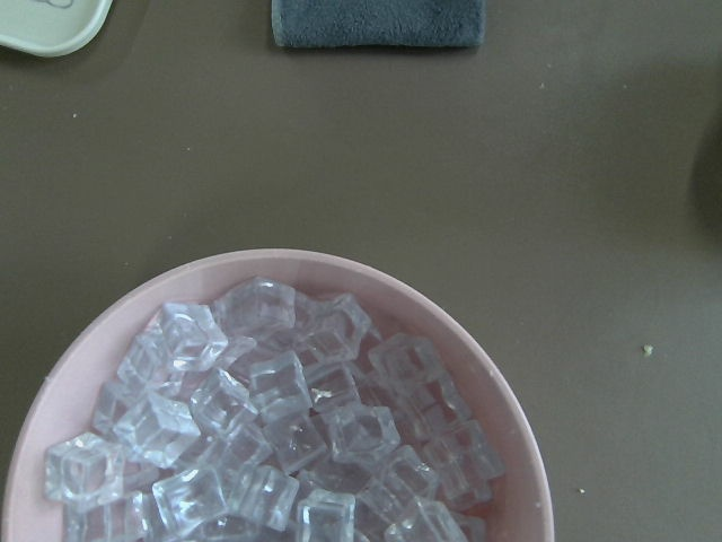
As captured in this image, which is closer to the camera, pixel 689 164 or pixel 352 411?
pixel 352 411

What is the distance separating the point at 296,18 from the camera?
30.2 centimetres

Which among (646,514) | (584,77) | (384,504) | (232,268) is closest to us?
(232,268)

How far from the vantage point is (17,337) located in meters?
0.30

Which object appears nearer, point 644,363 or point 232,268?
point 232,268

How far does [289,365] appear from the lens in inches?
9.44

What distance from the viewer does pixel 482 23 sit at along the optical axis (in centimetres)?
29.6

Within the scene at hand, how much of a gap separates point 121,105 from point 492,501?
0.975 feet

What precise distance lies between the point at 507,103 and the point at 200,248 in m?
0.20

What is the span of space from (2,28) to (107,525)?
30.5 centimetres

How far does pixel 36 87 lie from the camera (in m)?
0.32

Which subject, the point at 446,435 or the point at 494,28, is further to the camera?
the point at 494,28

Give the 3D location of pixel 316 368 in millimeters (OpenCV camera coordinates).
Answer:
(-21, 46, 240)

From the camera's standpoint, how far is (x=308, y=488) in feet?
0.78

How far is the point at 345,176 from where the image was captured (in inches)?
11.90

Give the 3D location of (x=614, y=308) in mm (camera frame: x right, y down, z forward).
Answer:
(138, 22, 285)

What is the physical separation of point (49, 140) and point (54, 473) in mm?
205

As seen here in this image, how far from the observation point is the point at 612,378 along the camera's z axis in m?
0.28

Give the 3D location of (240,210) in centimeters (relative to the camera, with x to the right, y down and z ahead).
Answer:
(-7.1, -3.4, 30.4)

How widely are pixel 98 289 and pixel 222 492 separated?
14.6 centimetres

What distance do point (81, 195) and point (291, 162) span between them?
0.418 ft

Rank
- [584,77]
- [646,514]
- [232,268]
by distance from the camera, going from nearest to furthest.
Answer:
1. [232,268]
2. [646,514]
3. [584,77]

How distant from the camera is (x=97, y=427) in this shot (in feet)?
0.74
